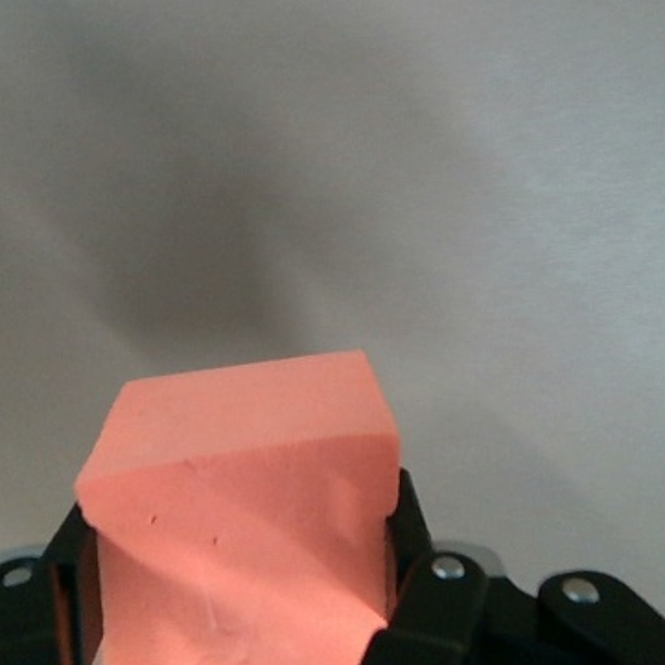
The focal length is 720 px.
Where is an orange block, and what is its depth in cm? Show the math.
Location: (240, 485)
Endpoints: (85, 515), (387, 515)
Apparent size = 387 - 85 = 302 px
True size ≈ 5.6 cm
Depth = focal length * true size / apparent size = 720 * 5.6 / 302 = 13.4 cm
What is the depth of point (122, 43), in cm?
28.1
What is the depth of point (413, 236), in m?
0.276
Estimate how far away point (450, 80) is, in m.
0.263
